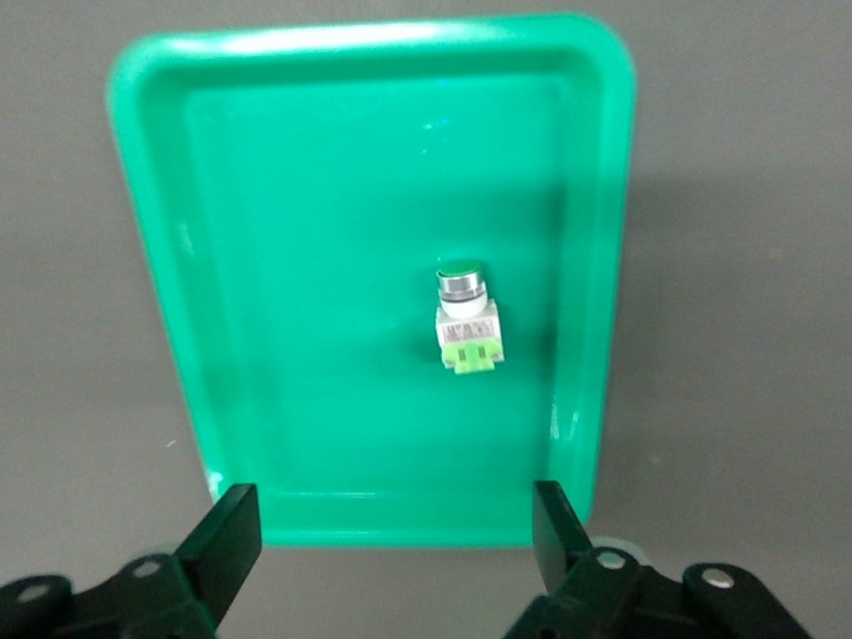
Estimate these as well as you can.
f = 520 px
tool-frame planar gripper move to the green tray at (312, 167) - 5.7 cm to the left; 14.1 cm up
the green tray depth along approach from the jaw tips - 14.4 cm
